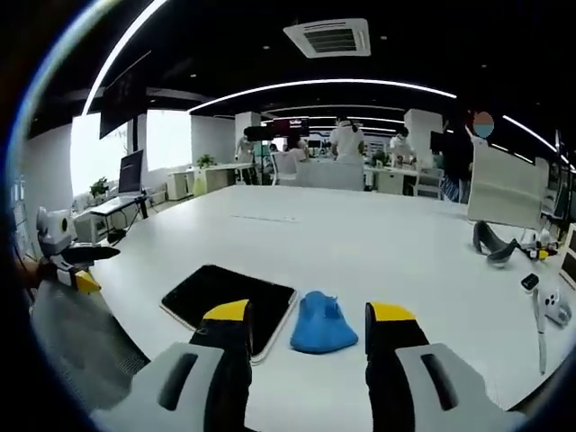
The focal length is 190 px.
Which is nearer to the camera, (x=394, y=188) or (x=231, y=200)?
(x=231, y=200)

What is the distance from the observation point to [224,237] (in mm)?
553

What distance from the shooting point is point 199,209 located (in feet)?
2.800

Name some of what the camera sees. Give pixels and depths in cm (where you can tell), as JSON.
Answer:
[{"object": "mirror", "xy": [225, 295]}, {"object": "cloth", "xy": [322, 326], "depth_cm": 22.6}]

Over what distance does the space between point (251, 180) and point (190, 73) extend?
3.003m

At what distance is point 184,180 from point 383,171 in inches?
182.23

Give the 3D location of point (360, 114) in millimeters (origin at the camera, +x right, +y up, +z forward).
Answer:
(2057, 3503, 5439)

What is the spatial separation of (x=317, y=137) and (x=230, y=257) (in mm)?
5393

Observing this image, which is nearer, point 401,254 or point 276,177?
point 401,254

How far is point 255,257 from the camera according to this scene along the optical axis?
443 mm

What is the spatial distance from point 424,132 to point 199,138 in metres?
7.089

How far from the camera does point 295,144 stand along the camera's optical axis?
102.18 inches

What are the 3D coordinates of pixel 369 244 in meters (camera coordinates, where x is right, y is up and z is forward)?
(0.194, -0.071, 0.496)

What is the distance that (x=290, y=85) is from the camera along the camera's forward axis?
12.050 ft

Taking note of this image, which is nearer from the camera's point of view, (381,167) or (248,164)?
(381,167)

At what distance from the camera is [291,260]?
0.430 metres

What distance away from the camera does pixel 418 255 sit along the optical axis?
421mm

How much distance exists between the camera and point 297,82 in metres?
3.572
